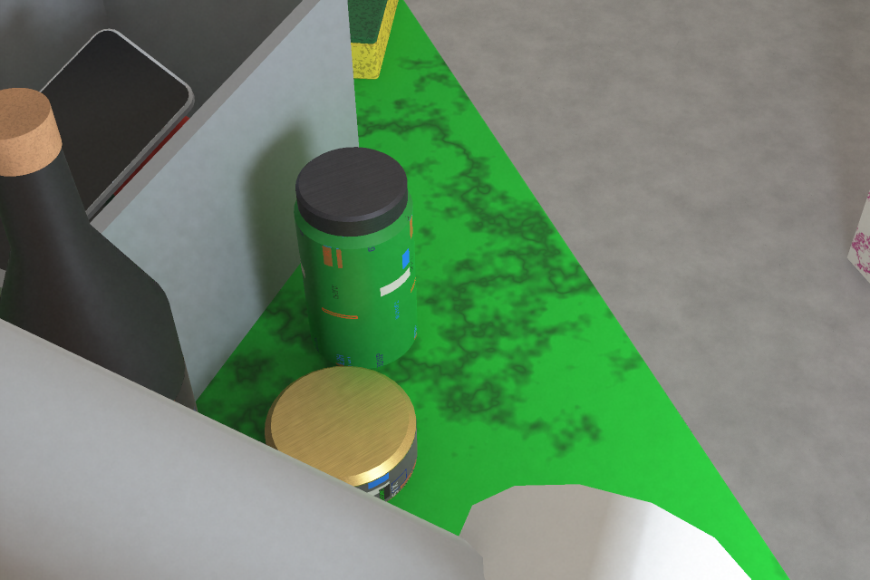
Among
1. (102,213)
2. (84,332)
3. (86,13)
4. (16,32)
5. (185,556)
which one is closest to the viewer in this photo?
(185,556)

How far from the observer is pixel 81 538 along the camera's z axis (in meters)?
0.268

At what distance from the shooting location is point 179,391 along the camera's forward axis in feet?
1.748

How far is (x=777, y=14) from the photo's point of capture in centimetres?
256.7

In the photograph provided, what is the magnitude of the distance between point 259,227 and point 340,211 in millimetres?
101

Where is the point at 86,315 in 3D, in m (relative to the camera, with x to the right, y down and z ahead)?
(-0.139, 0.010, 0.475)

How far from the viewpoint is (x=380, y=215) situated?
2.109 feet

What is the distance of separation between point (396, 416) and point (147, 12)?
34.9cm

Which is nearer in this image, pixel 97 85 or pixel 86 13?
pixel 97 85

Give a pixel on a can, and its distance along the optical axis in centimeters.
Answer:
(348, 428), 65.9 centimeters

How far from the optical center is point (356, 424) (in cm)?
66.1

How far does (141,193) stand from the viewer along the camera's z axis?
59.6 cm

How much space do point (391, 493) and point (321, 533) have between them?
39.6 cm

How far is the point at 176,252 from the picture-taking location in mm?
644

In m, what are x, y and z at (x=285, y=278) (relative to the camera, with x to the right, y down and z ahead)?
(-0.099, -0.007, 0.783)

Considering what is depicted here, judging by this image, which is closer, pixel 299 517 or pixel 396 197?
pixel 299 517

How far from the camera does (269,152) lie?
2.326ft

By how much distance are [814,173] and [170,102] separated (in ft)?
5.808
